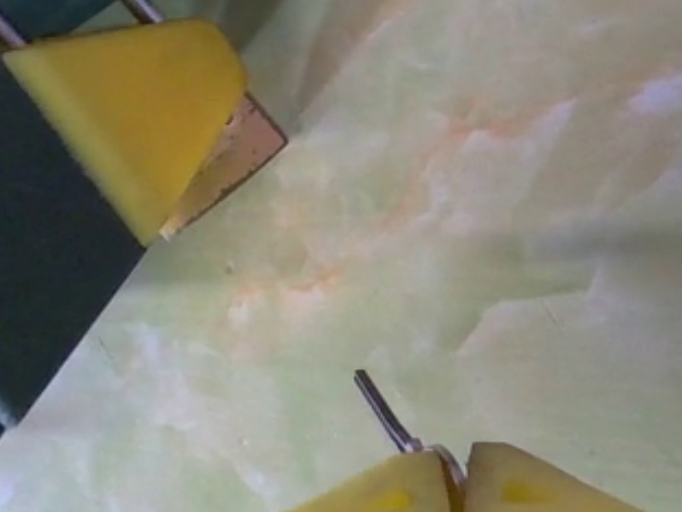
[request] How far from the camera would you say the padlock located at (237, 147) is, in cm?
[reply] 16.1 centimeters
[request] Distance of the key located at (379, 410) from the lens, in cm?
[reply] 15.2 centimeters
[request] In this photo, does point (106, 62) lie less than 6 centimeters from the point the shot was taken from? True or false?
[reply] false
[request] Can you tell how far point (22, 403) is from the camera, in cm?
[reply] 13.9 centimeters
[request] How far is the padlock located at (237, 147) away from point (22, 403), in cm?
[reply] 5.6 centimeters
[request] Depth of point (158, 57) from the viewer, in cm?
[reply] 14.1 centimeters
